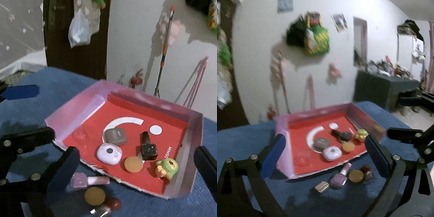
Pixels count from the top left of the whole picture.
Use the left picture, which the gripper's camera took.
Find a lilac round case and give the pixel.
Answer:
(109, 153)

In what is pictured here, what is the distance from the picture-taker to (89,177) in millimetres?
247

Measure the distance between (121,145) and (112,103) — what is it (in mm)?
155

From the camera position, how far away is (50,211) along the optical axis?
0.05 meters

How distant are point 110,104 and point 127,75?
1225 millimetres

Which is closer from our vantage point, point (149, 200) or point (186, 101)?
point (149, 200)

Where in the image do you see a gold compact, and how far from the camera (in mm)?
(95, 195), 218 mm

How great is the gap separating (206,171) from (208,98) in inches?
56.34

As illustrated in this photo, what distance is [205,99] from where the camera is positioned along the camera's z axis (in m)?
1.18

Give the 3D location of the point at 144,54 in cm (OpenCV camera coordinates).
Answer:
(35.2, -55.7, 132.7)

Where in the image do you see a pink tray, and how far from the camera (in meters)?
(76,113), 0.380 meters

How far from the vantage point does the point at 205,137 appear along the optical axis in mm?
323

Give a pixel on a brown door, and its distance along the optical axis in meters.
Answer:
[62,24], 0.903 meters

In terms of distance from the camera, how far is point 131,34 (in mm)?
1288

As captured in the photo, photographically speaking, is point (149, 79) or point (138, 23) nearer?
point (138, 23)

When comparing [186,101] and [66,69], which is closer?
[66,69]

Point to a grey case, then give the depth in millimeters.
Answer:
(115, 136), 323 millimeters

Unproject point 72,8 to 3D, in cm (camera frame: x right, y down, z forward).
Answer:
(-32.7, -78.3, 89.1)

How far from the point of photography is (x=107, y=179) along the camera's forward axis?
0.805 ft

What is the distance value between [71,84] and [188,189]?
51.7 centimetres

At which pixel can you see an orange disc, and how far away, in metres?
[134,165], 0.263 metres

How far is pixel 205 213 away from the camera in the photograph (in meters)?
0.17

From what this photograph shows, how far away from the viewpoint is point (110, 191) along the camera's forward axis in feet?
0.78
